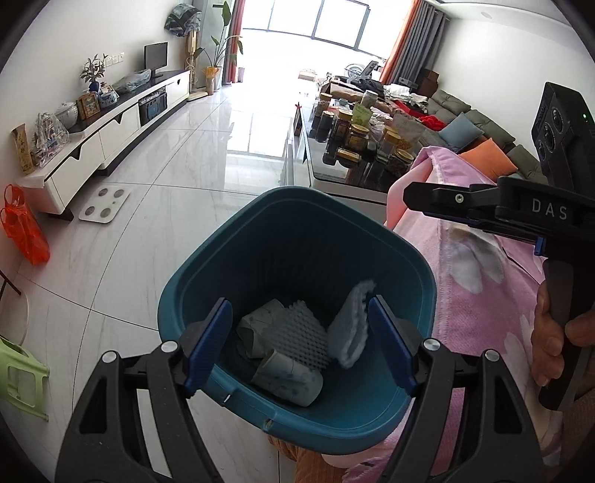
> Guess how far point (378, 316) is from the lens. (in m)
0.10 m.
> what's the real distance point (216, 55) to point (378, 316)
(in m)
3.17 m.
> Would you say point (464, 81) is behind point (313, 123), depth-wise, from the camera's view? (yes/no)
Yes.
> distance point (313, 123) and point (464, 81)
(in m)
2.49 m.
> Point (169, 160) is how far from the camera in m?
1.27 m.
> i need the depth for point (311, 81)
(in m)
3.34 m.
